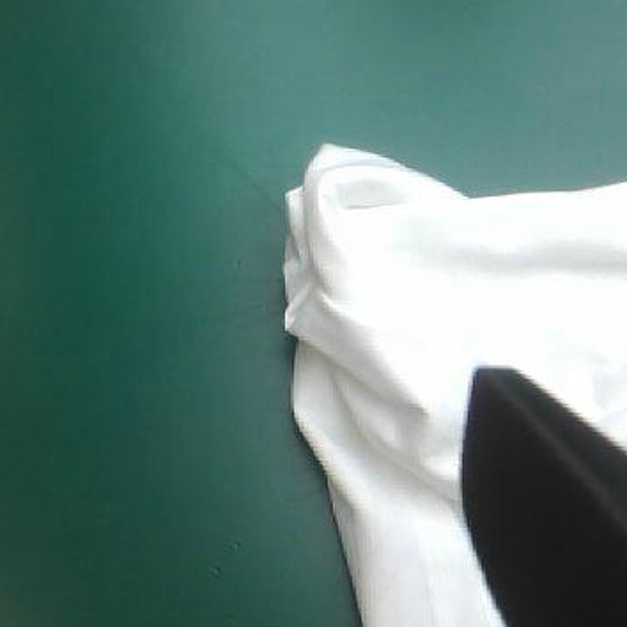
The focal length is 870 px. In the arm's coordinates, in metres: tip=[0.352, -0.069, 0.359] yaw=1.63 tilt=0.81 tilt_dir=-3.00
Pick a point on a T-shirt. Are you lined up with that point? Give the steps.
T-shirt: pixel (489, 298)
Spot straight below the gripper: (289, 553)
Offset right in the picture ≈ 0.102 m
Offset up in the picture ≈ 0.108 m
Picture right, in the arm's axes = (cos(yaw), sin(yaw)) = (cos(1.63), sin(1.63)) = (-0.059, 0.998)
Picture up, in the arm's axes = (-sin(yaw), cos(yaw)) = (-0.998, -0.059)
Move = offset right × picture right + offset up × picture up = 0.102 × (-0.059, 0.998) + 0.108 × (-0.998, -0.059) = (-0.114, 0.095) m
Target = tip + move = (0.352, -0.069) + (-0.114, 0.095) = (0.238, 0.026) m
Length of the move = √((-0.114)² + 0.095²) = 0.148 m
Lined up (within 0.02 m)? 0.148 ≥ 0.02, so no
